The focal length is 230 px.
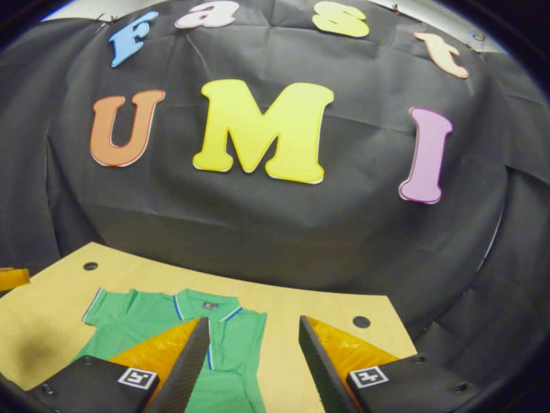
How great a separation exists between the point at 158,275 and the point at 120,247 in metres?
0.228

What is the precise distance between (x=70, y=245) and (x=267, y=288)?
2.837 feet

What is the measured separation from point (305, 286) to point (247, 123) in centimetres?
56.7

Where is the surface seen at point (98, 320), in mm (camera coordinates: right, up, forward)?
(-400, -289, 316)

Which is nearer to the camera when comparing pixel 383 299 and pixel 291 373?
pixel 291 373

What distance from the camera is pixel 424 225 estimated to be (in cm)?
55.1

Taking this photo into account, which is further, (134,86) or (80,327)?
(134,86)

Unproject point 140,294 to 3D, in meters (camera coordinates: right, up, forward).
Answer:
(-0.348, -0.256, 0.454)

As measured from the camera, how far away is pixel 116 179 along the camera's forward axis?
0.572 m

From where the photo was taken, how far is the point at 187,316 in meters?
0.428

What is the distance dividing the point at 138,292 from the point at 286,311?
405 millimetres

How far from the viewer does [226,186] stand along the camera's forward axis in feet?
1.895

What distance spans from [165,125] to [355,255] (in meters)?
0.700

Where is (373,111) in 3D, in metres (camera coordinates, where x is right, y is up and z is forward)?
(0.274, 0.296, 0.508)

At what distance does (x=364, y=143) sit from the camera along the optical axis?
20.68 inches

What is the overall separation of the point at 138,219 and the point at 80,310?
0.376m

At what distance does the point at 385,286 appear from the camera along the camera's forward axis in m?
0.623

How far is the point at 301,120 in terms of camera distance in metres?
0.529

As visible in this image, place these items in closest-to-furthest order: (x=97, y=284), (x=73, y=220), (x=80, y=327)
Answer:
(x=80, y=327), (x=97, y=284), (x=73, y=220)

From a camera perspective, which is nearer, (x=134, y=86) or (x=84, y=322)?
(x=84, y=322)

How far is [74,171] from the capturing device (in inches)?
21.75

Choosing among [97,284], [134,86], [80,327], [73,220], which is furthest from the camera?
[73,220]

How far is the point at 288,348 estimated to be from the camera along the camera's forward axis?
392 mm
